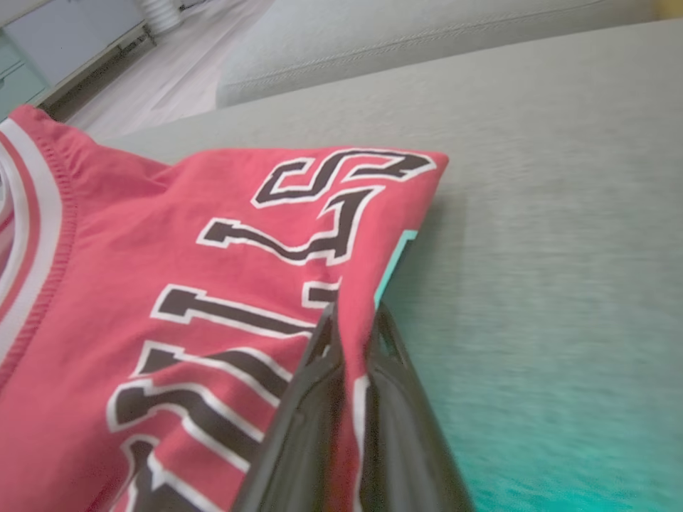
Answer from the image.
**Question:** Using depth, how far is the point at [319, 169] from the point at [483, 336]? Reply in plain English.
**Answer:** The estimated distance from the point at [483, 336] to the point at [319, 169] is 95 mm.

**Question:** What's the camera's distance to the point at [315, 169]? Reply in plain English.
**Answer:** The distance from the camera to the point at [315, 169] is 153 mm.

**Question:** How far off is the point at [245, 55] from whoever took this picture? Reply in plain English.
**Answer:** The camera's distance to the point at [245, 55] comes out to 504 mm.

**Question:** For this image, determine the depth of the point at [240, 322]. Reply in plain English.
**Answer:** Relative to the camera, the point at [240, 322] sits at a depth of 119 mm.

